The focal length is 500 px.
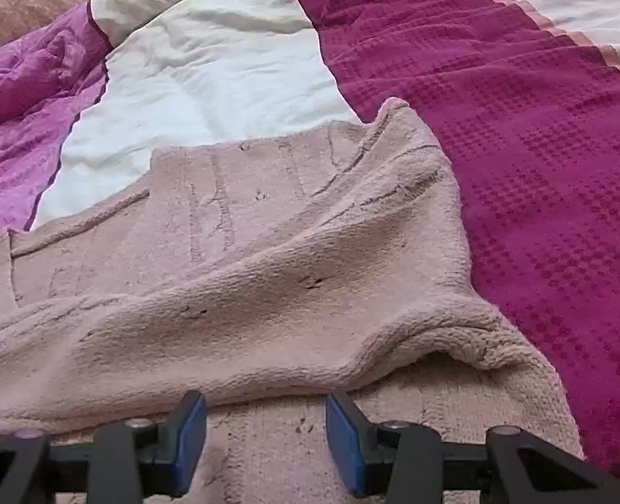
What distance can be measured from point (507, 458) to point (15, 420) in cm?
20.3

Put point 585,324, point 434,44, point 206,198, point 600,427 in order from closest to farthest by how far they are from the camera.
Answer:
point 600,427 < point 585,324 < point 206,198 < point 434,44

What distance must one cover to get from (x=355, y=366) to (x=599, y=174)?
6.35 inches

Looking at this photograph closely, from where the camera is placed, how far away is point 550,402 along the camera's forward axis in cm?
13.5

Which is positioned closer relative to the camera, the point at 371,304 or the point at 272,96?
the point at 371,304

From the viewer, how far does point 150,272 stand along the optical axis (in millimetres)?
263

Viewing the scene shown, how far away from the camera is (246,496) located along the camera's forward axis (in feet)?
0.498

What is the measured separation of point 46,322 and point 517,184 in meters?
0.247

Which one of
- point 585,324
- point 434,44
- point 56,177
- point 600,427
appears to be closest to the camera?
point 600,427

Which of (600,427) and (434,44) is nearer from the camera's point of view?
(600,427)

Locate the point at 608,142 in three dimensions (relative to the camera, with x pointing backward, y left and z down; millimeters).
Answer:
(-233, -163, -61)

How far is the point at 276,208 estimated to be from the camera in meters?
0.269

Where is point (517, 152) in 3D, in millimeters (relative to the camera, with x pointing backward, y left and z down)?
(-251, -112, -54)

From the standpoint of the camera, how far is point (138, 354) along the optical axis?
0.190m

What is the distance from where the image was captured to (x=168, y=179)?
1.065 ft

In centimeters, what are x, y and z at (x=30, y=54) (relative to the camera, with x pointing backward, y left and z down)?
(-61.1, 39.9, -29.6)

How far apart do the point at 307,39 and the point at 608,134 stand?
13.42 inches

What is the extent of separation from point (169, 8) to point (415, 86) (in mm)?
432

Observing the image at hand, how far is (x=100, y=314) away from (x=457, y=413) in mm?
146

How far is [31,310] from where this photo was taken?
26.8 centimetres

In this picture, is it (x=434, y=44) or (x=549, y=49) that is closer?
(x=549, y=49)

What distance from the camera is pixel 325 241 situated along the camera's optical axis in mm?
198

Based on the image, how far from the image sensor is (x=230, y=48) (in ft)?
1.671
